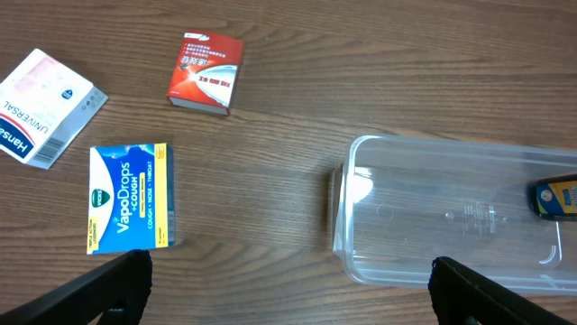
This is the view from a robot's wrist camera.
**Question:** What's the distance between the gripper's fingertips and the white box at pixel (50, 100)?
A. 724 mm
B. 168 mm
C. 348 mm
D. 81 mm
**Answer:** C

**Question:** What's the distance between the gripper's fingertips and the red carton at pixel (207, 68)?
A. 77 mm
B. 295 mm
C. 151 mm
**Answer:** B

